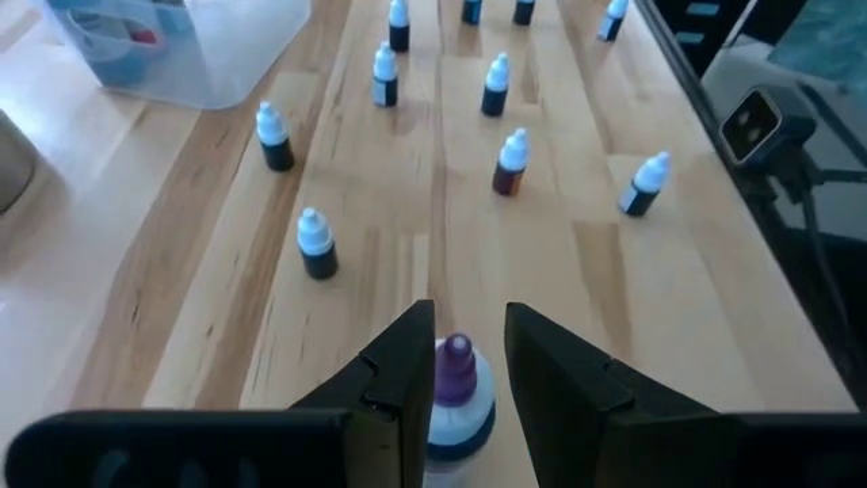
How big is the sideways gap from the hand to the bottle located at 648,180, and which way?
Answer: right by 0.127 meters
Measure the sideways offset of the white cap located at 314,231 from the jaws.
Answer: left by 0.075 meters
How far ahead of the fingertips, in the direction they point, is the white cap located at 314,231?
Answer: 0.124 meters
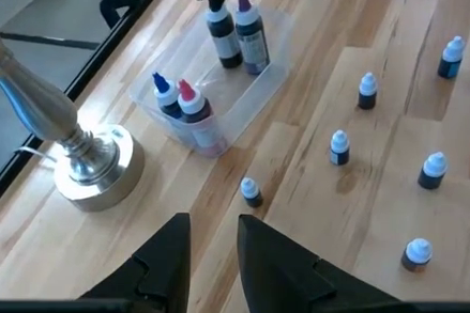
How big is the sideways gap from the hand to the white cap located at 418,249, and which way?
Answer: right by 0.182 meters
How far ahead of the fingertips, in the direction they point, is the white cap located at 418,249?
Answer: 0.151 meters
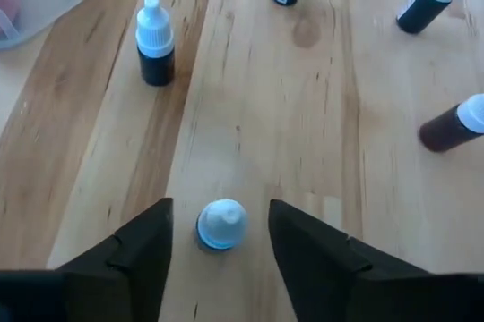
How big is the sideways gap from the hand to the white cap located at 155,35, and which way?
Answer: left by 0.031 meters
How far ahead of the fingertips, in the direction they point, is the white cap located at 155,35?
Answer: 0.048 meters
